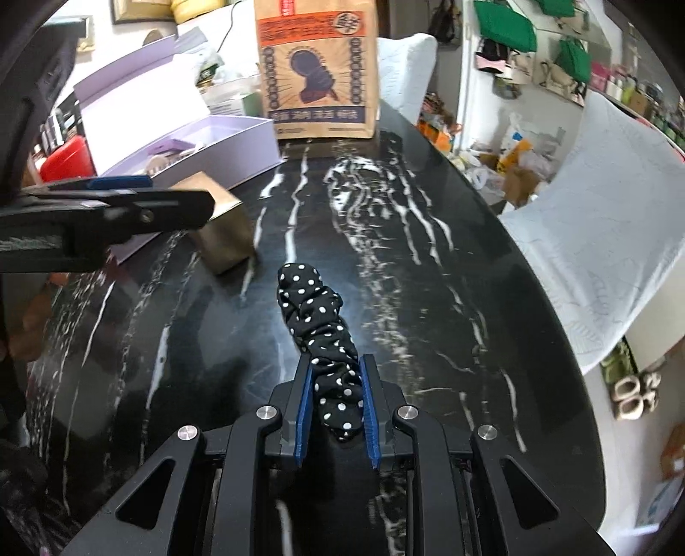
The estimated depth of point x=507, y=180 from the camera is 1.397 m.
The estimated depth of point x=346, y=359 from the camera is 0.112 m.
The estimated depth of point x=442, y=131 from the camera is 1.546 m.
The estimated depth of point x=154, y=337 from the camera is 0.149 m.
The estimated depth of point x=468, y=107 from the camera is 1.378 m.
